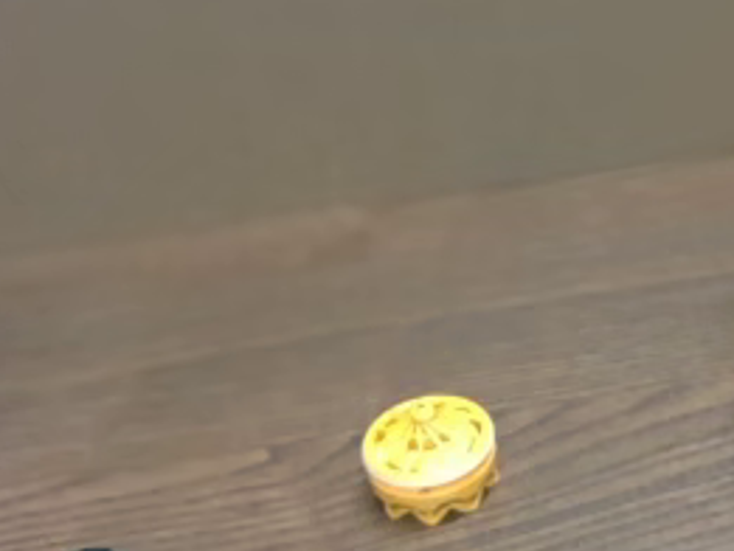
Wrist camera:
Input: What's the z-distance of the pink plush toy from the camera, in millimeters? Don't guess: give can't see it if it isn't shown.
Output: can't see it
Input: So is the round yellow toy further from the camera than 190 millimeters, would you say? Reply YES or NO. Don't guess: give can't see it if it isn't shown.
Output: YES
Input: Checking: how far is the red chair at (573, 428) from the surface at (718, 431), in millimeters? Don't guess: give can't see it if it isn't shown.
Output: can't see it
